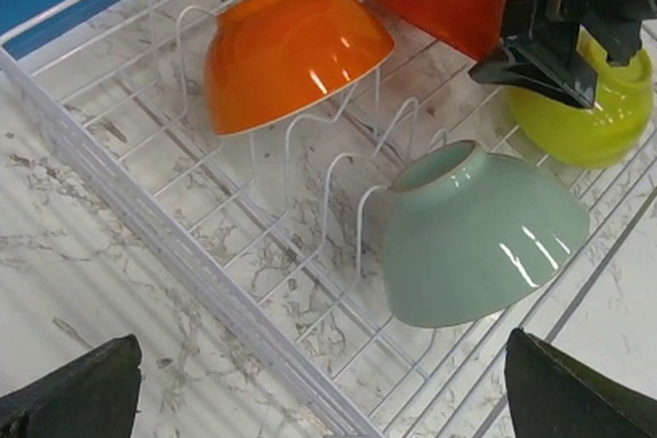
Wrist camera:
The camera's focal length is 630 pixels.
Left or right: which way does the pale mint bowl at <485, 227> travel to reach the orange bowl at <303, 39> in this shot? Left.
Direction in the image for moving the pale mint bowl at <485, 227> to the orange bowl at <303, 39>? Answer up or down. Up.
Does the pale mint bowl at <485, 227> measure wider than 1.7 inches? Write 1 for yes and 0 for no. 1
